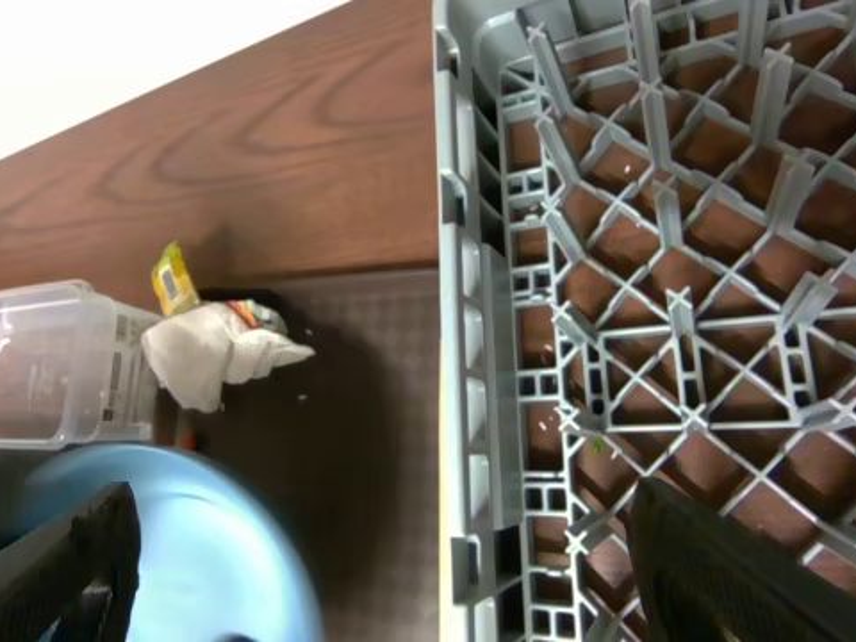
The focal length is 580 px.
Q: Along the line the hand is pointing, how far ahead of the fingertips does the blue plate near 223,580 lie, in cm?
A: Roughly 16.6 centimetres
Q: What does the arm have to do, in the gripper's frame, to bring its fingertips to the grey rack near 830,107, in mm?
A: Right: 241 millimetres, up: 46 millimetres, forward: 266 millimetres
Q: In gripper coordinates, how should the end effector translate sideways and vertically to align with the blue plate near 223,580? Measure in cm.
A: Left: 9.7 centimetres, down: 20.3 centimetres
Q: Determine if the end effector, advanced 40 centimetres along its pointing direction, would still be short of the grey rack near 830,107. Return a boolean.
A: False
